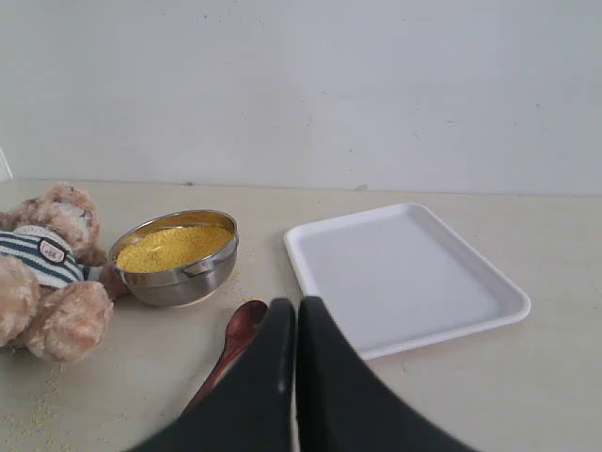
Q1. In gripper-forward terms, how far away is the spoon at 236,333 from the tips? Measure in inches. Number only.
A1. 11

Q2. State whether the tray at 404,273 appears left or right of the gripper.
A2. right

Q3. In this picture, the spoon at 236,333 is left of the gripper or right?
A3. left

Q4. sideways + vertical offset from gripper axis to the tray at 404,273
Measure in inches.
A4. right: 5 and down: 7

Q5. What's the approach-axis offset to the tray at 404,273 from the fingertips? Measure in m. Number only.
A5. 0.35

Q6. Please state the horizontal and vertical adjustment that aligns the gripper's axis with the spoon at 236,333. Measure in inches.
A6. left: 2 and down: 8

